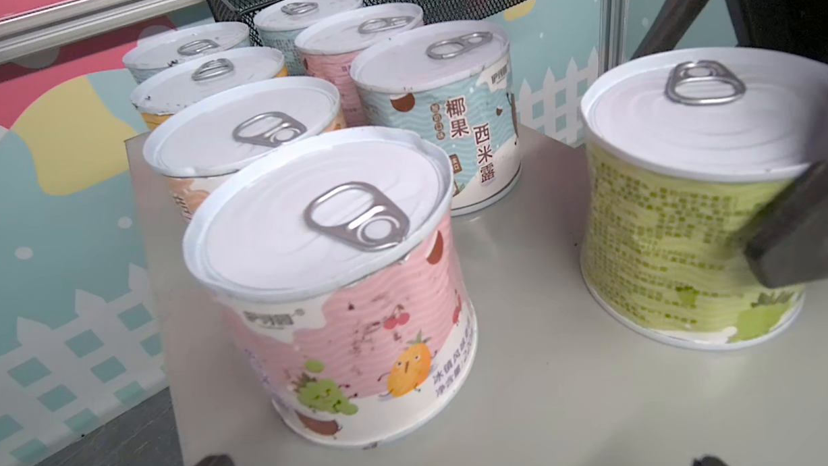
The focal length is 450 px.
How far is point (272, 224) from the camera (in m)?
0.125
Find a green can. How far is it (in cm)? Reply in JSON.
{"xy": [708, 126], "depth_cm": 12.5}
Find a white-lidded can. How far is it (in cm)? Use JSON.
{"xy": [321, 252], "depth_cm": 11.3}
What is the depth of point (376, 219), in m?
0.120
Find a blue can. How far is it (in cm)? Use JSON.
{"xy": [433, 78], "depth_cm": 18.7}
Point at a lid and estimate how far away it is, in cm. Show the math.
Location: (335, 204)
Opposite edges: (192, 272), (447, 156)
Apparent span = sqrt((447 - 192)^2 + (272 - 156)^2) = 280 px
Actual span ≈ 7.4 cm
Distance = focal length * actual span / apparent span = 450 * 7.4 / 280 = 11.9 cm
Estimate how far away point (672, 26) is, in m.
0.168
